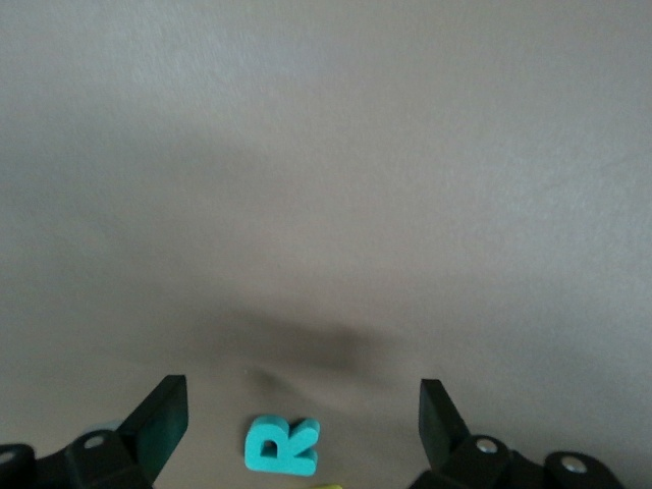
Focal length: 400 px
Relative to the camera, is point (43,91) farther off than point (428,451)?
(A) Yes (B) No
(A)
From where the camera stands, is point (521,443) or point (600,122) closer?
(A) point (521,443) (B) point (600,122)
(B)
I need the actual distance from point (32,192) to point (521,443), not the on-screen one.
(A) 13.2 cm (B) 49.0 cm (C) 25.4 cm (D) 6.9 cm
(C)
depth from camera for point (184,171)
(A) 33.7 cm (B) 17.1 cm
(B)
